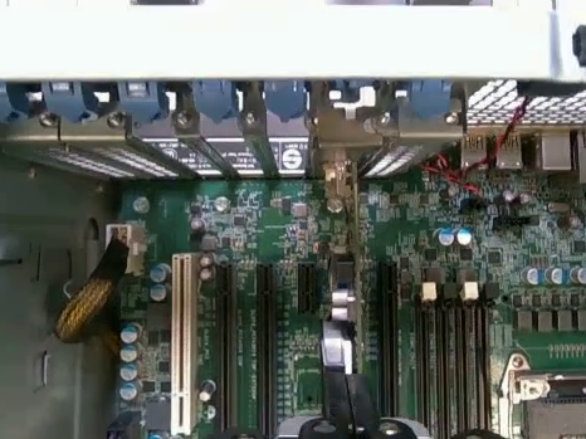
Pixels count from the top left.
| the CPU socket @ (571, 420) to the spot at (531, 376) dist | 3.0 centimeters. |
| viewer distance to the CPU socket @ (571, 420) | 25.0 centimeters. |
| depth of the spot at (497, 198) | 25.5 centimeters. |
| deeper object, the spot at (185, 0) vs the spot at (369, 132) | The spot at (185, 0). |
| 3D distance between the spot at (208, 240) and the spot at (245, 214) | 2.4 centimeters. |
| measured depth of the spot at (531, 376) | 25.1 centimeters. |
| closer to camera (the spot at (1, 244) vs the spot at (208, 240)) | The spot at (1, 244). |
